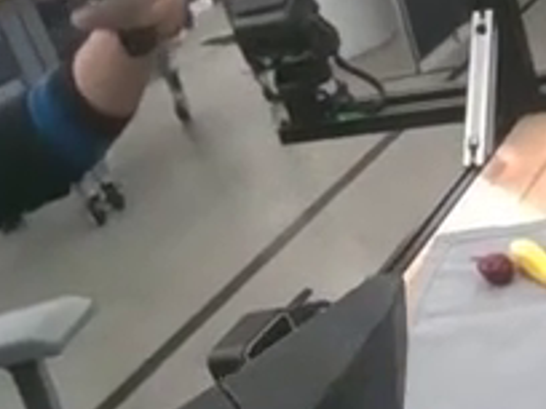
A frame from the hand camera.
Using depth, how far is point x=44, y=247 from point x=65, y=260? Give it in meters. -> 0.25 meters
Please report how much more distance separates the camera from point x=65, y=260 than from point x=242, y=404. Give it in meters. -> 3.34 meters
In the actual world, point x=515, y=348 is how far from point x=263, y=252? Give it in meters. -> 2.38 meters
